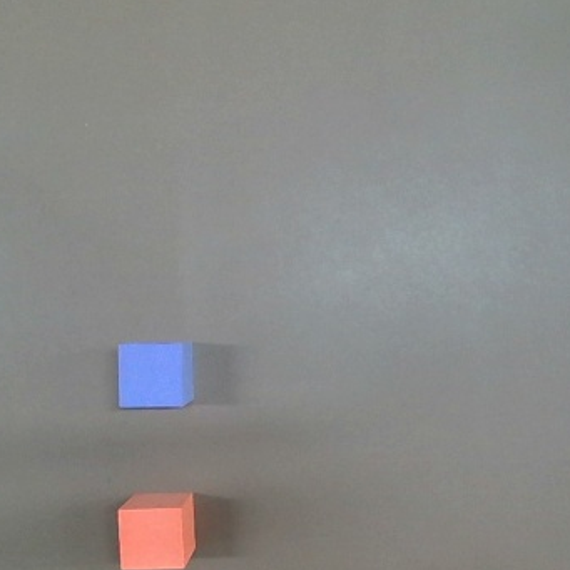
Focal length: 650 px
<question>If every pixel's x were replaced by width minus x, which side would the orange block near (x=156, y=522) land on, left or right?</question>
<answer>right</answer>
<question>Which vertical line of a 3x3 composition grid lies farther from the orange block near (x=156, y=522): right or left?</question>
<answer>right</answer>
